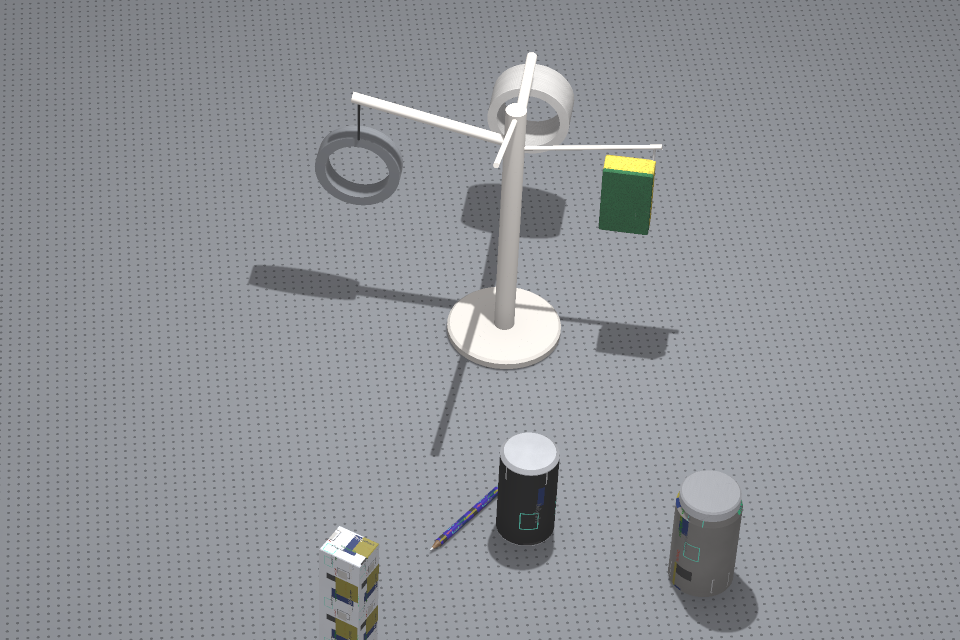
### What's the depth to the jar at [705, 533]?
about 325 cm

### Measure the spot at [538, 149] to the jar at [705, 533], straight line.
about 49 cm

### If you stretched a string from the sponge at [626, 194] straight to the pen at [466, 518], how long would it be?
about 41 cm

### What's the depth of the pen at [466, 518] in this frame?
about 339 cm

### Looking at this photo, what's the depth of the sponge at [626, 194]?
about 342 cm

